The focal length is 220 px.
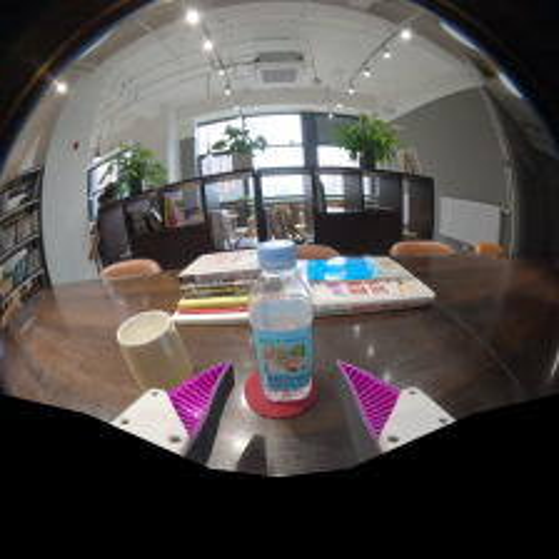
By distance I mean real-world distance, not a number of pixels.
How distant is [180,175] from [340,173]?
5.576m

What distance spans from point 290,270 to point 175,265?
1613 mm

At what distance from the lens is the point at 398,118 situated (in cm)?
359.0

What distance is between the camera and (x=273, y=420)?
0.658 feet

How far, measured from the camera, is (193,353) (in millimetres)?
317

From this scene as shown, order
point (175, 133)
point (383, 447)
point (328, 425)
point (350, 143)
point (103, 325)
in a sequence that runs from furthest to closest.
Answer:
point (175, 133) > point (350, 143) > point (103, 325) > point (328, 425) > point (383, 447)

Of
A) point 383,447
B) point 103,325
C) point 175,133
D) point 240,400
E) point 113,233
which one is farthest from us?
point 175,133

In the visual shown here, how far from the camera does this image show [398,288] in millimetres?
416

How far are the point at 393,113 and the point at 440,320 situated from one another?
5950 mm

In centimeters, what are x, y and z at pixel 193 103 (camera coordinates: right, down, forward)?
(-249.1, -502.7, 427.3)

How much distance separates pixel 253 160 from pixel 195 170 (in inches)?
200.34

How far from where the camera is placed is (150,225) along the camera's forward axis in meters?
1.548

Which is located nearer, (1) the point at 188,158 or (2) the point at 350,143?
(2) the point at 350,143

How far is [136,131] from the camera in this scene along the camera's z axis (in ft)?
13.486

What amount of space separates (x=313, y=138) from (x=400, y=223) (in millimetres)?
5077

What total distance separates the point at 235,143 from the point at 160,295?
1.460 metres

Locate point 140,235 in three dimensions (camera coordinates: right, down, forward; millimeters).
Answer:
(-1119, -346, 1470)

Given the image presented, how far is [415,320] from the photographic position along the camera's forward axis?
1.132ft

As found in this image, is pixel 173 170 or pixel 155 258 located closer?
pixel 155 258

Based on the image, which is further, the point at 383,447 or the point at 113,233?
the point at 113,233

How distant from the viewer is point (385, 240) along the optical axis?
1570 mm

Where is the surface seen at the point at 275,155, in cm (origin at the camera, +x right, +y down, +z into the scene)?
(-12.5, -342.3, 540.2)

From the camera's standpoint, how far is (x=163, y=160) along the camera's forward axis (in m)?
4.614
